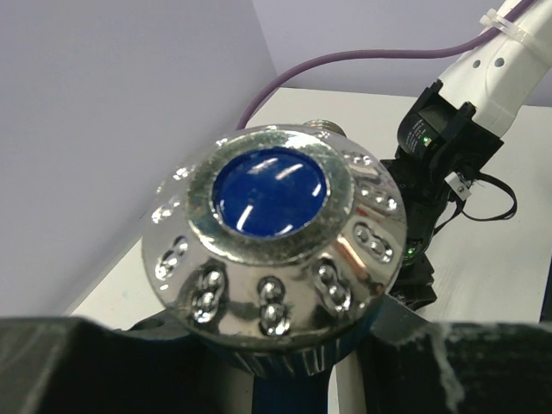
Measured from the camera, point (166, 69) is 787 millimetres away.
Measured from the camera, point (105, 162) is 730 millimetres away.
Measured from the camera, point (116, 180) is 755 millimetres away.
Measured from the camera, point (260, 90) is 1030 millimetres away.
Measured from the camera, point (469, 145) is 302 millimetres away.
